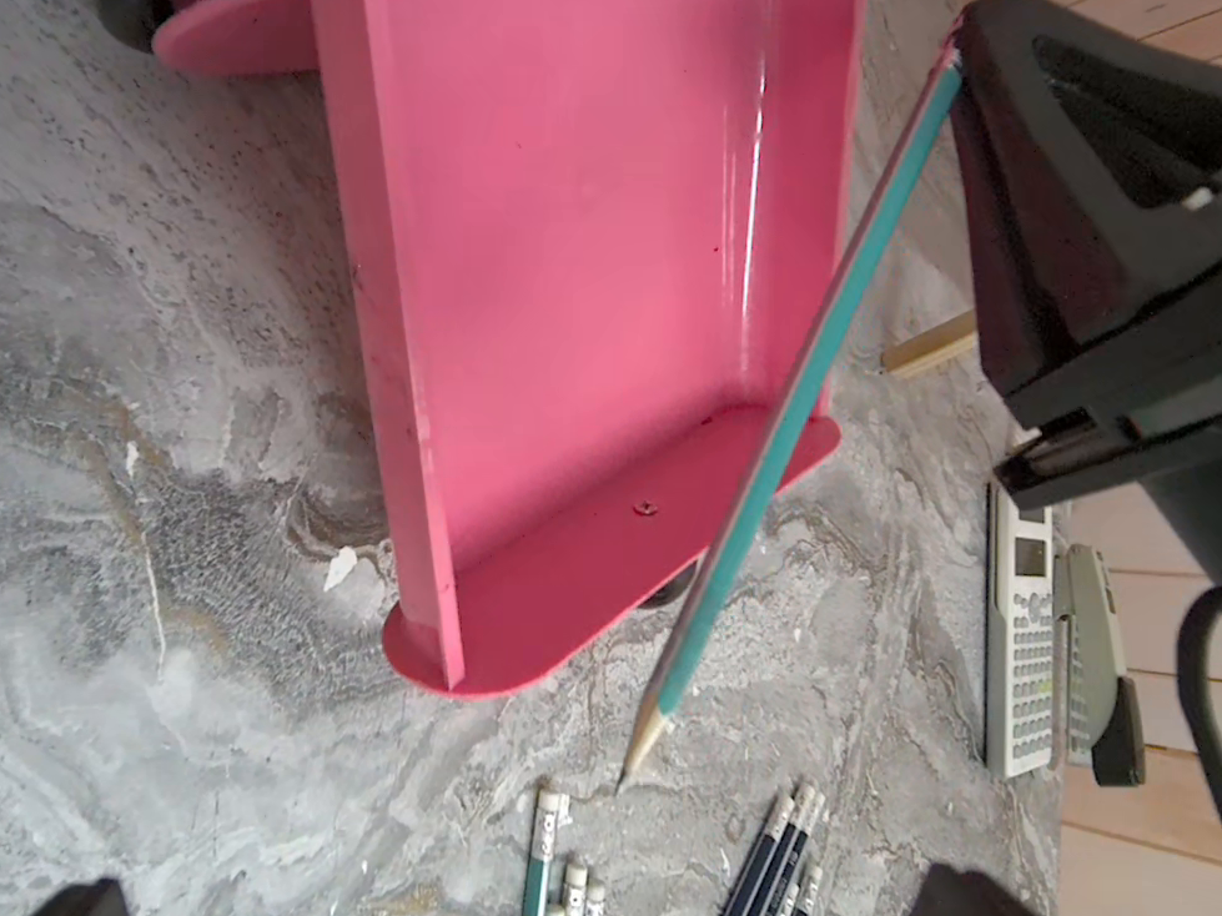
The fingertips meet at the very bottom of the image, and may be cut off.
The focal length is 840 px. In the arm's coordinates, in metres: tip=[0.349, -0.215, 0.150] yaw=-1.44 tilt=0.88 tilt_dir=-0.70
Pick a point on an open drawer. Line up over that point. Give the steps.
Open drawer: at (576, 185)
Going straight down, the gripper lands at: (135, 702)
Error right in the picture: about 0.087 m
Error up in the picture: about 0.120 m
Picture right, in the arm's axes = (cos(yaw), sin(yaw)) = (cos(-1.44), sin(-1.44)) = (0.130, -0.991)
Picture up, in the arm's axes = (-sin(yaw), cos(yaw)) = (0.991, 0.130)
Move = error right * picture right + error up * picture up = 0.087 * (0.130, -0.991) + 0.120 * (0.991, 0.130) = (0.130, -0.071) m
Goal = tip + move = (0.349, -0.215) + (0.130, -0.071) = (0.479, -0.286) m
Distance to move = sqrt(0.130^2 + (-0.071)^2) = 0.148 m
Lined up to begin with (within 0.02 m)? 0.148 >= 0.02, so no
